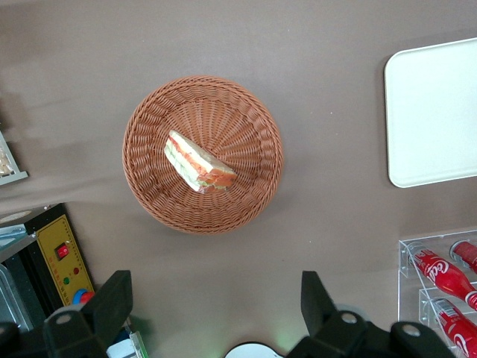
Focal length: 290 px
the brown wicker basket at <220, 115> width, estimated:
289 millimetres
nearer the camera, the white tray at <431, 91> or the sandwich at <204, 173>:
the sandwich
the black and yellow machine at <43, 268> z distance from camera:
507 millimetres
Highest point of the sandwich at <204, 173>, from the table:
132 millimetres
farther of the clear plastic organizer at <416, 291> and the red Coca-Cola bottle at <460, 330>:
the clear plastic organizer
